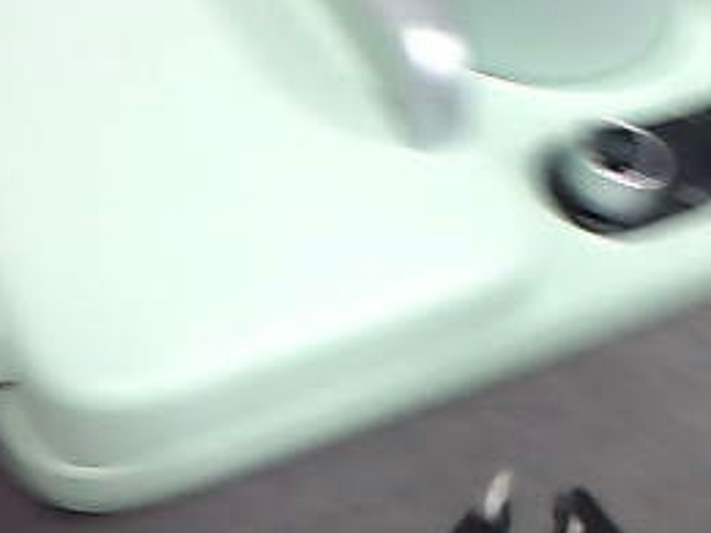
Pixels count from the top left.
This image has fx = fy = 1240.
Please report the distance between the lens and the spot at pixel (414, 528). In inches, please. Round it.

16 in

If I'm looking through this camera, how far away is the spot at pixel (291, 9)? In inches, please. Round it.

17 in

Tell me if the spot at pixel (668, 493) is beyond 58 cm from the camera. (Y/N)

N

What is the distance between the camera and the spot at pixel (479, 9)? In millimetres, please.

453 mm

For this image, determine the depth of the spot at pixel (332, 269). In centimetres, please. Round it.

36 cm

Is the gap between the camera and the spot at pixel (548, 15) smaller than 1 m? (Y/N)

Y

